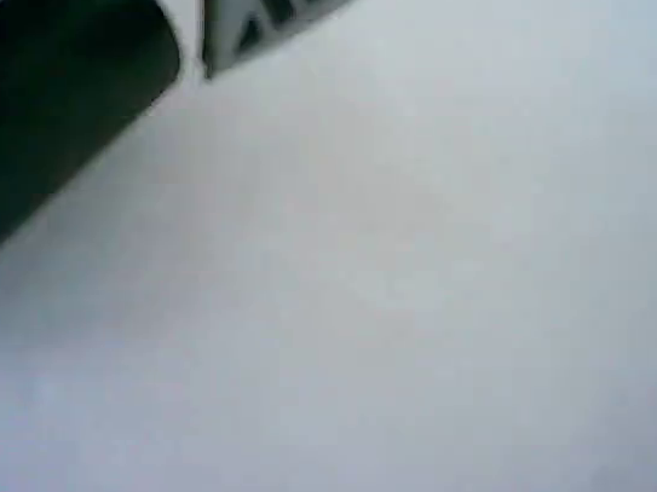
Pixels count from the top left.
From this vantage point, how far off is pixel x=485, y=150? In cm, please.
15.1 cm
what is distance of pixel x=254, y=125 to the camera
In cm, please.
15.7 cm
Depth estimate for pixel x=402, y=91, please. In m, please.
0.147 m
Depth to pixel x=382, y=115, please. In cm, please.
15.0 cm
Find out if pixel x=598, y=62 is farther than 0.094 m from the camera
Yes
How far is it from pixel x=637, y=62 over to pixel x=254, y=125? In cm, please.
10.1 cm
